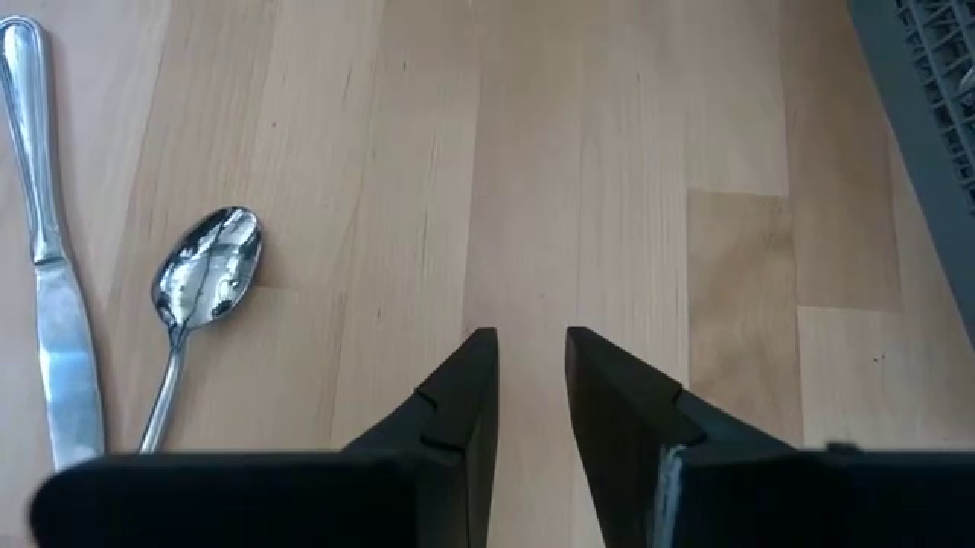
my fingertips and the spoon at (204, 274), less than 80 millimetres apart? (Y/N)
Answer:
N
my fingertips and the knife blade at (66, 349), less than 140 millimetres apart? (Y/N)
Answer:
N
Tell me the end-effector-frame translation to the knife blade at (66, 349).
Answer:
172 millimetres to the left, 38 millimetres down, 71 millimetres forward
